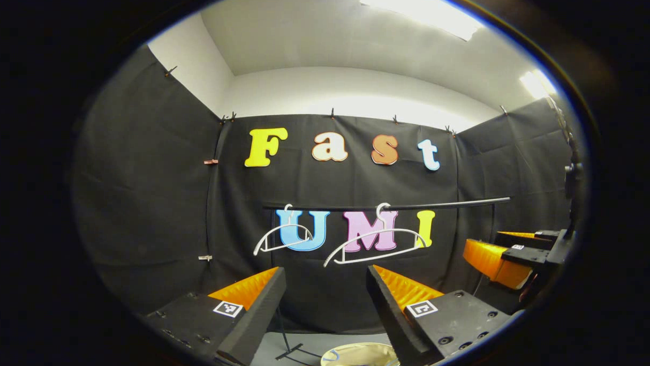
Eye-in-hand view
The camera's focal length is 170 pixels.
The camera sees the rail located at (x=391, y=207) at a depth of 0.44 m.
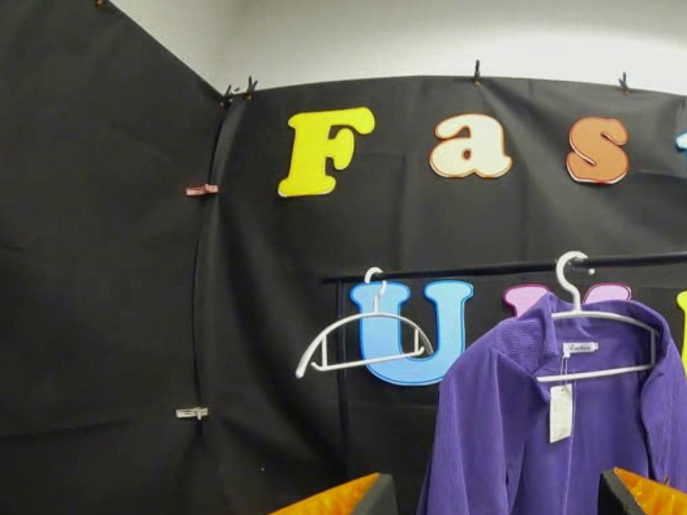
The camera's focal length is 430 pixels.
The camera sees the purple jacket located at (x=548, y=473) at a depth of 0.46 m.
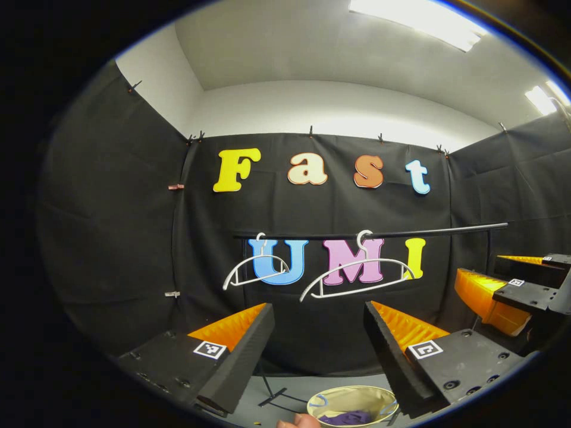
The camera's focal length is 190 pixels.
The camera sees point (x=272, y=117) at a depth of 1.44 m.
